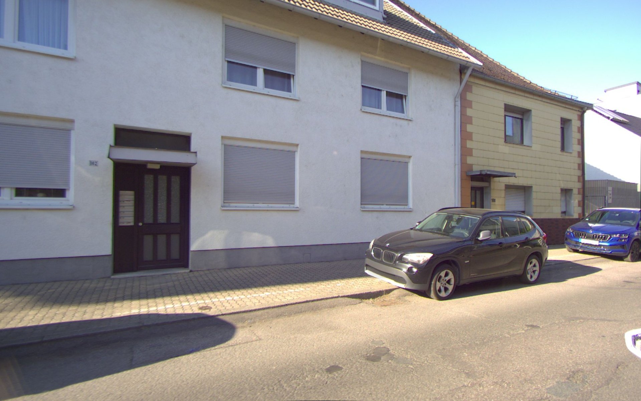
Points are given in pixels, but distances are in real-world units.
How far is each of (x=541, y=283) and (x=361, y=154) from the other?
533 cm

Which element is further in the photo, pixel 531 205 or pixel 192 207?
pixel 531 205

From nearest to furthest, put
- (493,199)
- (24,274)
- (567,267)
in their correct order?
(24,274), (567,267), (493,199)

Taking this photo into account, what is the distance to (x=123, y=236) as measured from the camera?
6934mm

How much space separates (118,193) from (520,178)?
13634mm

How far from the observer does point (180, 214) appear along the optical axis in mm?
7481

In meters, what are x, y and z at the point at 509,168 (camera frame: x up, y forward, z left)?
(1.27, 12.77, -7.26)

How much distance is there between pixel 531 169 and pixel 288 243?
1098cm

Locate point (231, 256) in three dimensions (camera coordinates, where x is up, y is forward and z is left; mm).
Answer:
(-1190, 7677, 2140)

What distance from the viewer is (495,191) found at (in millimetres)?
12330

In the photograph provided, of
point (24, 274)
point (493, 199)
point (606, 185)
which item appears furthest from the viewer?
point (606, 185)

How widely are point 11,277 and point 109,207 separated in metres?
1.88

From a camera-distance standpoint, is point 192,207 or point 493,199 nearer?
point 192,207

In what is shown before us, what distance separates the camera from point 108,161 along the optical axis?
19.5ft

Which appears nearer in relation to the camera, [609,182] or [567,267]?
[567,267]

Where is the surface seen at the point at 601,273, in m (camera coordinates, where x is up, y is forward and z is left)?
(-1.74, 8.40, -7.11)

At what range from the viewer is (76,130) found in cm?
630

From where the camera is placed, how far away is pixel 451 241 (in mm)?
6259

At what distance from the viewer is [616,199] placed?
17.9 meters

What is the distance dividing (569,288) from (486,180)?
602cm

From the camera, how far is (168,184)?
733 centimetres

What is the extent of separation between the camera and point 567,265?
9.62 m

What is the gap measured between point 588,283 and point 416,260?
4.36 m
